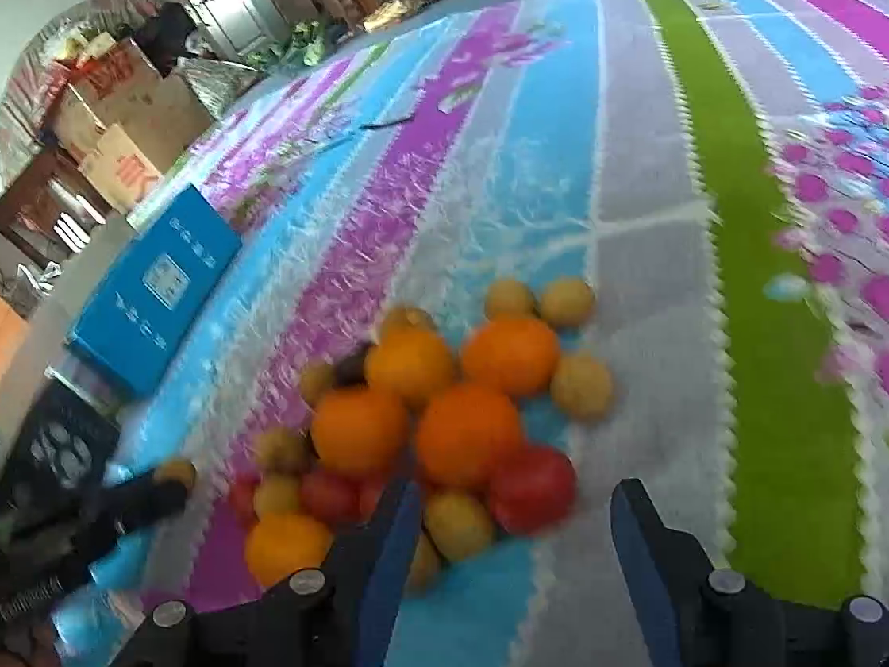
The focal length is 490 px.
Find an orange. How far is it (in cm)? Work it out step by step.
Pixel: (468, 426)
Opposite edges: (427, 474), (503, 395)
Apparent size = √((503 − 427)² + (474 − 395)²) = 110 px
Real size ≈ 3.9 cm
Depth = focal length × real size ÷ apparent size = 490 × 3.9 ÷ 110 = 17.4 cm
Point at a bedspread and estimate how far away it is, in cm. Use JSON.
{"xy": [839, 167], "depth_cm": 19.9}
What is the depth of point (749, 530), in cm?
13.0
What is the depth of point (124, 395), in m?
0.299
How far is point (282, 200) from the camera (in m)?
0.412
